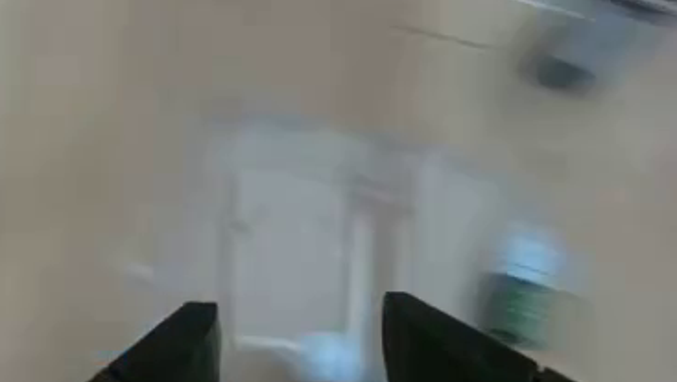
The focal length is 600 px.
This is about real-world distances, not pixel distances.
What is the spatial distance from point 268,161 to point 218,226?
1.38 inches

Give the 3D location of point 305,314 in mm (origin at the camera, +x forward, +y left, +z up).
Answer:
(236, 14, -49)

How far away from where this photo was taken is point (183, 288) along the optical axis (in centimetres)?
23.0

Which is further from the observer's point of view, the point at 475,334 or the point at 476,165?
the point at 476,165

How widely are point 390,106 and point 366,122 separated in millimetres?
14

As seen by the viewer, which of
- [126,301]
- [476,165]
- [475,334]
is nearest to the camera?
[475,334]

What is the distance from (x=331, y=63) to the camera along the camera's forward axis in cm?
27.6

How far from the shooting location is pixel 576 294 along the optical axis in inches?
10.38

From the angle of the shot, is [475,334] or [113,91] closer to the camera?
[475,334]

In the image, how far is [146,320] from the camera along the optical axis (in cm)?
22.4

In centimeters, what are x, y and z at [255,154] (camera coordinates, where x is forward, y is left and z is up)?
(25.2, 3.6, 1.6)

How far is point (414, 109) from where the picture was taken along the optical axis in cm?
27.4

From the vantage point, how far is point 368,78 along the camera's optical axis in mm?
276

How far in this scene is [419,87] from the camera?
279 millimetres

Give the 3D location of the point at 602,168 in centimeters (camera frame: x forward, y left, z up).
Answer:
(28.4, -11.4, 0.9)

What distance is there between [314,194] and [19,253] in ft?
0.404

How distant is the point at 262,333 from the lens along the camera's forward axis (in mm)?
230

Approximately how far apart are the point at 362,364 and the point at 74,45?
19.2cm

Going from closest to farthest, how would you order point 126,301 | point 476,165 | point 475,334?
point 475,334, point 126,301, point 476,165

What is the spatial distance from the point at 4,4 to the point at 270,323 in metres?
0.200

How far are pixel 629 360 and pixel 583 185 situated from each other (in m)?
0.075

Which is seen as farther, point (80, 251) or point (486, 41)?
point (486, 41)

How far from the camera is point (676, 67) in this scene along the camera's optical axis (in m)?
0.309
